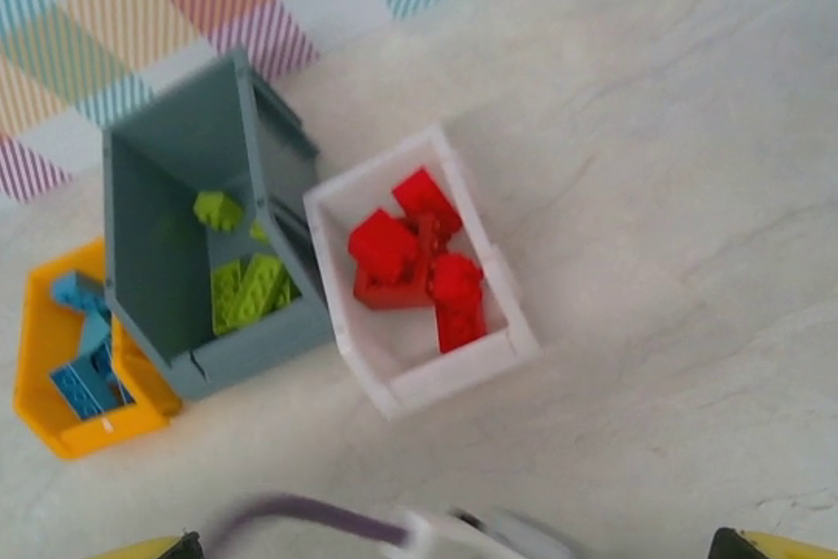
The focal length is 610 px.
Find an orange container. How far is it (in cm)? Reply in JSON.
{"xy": [51, 327], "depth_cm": 56.1}
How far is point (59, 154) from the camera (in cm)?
69.8
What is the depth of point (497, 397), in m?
0.441
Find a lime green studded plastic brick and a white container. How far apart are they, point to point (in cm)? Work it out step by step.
Lime green studded plastic brick: pixel (216, 209), depth ≈ 56.9 cm
White container: pixel (388, 349), depth ≈ 47.9 cm
Offset across the image ≈ 21.3 cm
Depth offset = 56.9 − 47.9 = 9.0 cm
Straight-line distance = √(offset across the image² + depth offset²) = √(21.3² + 9.0²) = 23.1 cm
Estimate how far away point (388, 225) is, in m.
0.425
